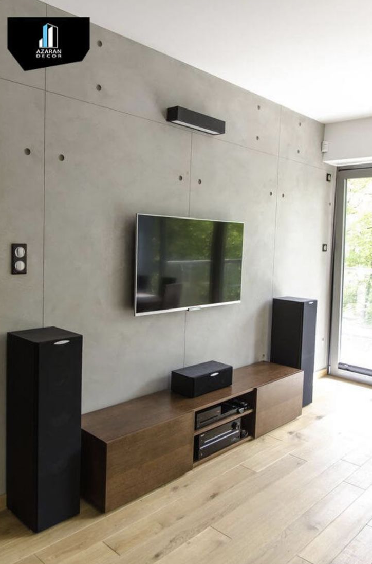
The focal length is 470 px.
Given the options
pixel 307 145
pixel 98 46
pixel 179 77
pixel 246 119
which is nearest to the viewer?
pixel 98 46

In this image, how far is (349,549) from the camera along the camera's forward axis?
2.41m

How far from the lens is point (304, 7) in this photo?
2588mm

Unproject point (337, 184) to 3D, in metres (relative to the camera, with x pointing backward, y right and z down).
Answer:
(-5.30, 1.69, -1.09)

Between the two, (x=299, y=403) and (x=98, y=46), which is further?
(x=299, y=403)

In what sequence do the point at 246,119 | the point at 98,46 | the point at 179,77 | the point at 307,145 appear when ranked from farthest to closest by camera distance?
the point at 307,145, the point at 246,119, the point at 179,77, the point at 98,46

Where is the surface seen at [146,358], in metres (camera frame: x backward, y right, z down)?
(-3.34, -0.28, 0.54)

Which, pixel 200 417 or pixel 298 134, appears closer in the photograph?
pixel 200 417

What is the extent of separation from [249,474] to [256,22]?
2.81 m

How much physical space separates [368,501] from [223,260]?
6.29 feet

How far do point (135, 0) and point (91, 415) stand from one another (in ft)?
7.86

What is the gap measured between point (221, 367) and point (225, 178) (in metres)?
1.51

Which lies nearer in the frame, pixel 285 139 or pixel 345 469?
pixel 345 469

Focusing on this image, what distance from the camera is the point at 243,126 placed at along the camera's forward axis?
400 centimetres

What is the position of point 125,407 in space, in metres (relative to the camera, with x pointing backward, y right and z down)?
(-3.07, -0.39, 0.81)

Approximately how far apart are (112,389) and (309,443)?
1627mm

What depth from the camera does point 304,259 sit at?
493cm

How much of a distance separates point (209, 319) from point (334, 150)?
2.40 m

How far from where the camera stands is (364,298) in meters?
5.17

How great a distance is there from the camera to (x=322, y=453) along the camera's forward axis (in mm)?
3503

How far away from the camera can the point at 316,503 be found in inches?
111

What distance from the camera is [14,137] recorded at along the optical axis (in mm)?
2522

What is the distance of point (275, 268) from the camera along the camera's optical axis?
4.53 meters
